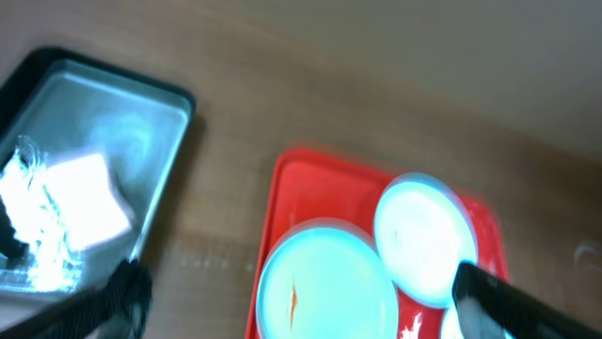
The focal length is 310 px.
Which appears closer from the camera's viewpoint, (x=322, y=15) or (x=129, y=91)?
(x=129, y=91)

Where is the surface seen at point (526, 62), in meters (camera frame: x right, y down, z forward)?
(0.409, -0.197, 0.551)

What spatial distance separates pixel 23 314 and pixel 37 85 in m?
0.251

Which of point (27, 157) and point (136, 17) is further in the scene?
point (136, 17)

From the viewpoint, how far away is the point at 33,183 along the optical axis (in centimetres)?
32.0

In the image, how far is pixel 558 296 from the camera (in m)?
0.533

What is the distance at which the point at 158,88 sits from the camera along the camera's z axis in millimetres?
395

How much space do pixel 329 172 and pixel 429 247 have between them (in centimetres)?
19.4

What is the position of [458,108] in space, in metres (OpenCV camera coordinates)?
(0.334, -0.132, 0.650)

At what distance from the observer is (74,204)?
11.74 inches

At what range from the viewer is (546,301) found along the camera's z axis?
518 mm

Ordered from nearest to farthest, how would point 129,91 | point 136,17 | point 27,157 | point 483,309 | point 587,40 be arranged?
1. point 483,309
2. point 27,157
3. point 129,91
4. point 136,17
5. point 587,40

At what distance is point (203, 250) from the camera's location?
1.167 ft

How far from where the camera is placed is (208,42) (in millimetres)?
482

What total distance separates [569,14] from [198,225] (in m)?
0.627

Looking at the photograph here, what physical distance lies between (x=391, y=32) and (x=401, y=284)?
413mm

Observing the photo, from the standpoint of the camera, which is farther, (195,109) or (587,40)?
(587,40)

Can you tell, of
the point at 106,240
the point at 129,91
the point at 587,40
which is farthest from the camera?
the point at 587,40

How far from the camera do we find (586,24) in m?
0.479

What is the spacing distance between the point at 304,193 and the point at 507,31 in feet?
1.431

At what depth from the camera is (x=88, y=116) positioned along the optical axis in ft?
1.206

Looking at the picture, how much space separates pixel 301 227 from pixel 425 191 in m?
0.224

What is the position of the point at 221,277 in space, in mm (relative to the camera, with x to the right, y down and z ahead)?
(-93, 123, 351)
